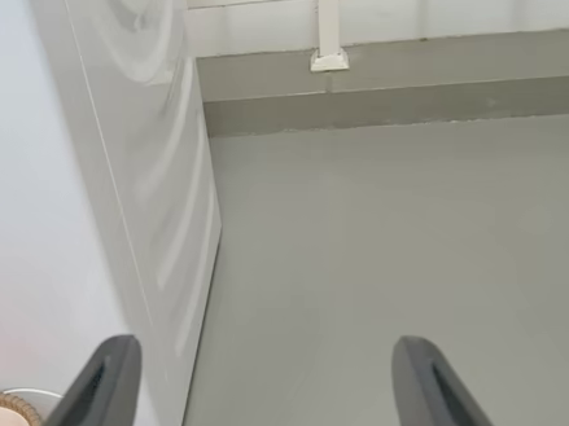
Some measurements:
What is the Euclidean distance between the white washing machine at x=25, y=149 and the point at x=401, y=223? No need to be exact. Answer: Around 63 cm.
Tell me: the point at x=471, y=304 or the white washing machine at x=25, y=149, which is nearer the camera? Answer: The white washing machine at x=25, y=149.
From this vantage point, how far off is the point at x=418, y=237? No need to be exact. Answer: Around 91 cm.
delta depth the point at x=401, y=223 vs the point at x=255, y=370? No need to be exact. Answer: Around 22 cm.
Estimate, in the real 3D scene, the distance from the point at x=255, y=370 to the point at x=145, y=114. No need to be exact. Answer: Around 32 cm.
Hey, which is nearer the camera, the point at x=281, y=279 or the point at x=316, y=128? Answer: The point at x=281, y=279.
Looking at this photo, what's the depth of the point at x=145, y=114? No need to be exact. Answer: Around 58 cm.
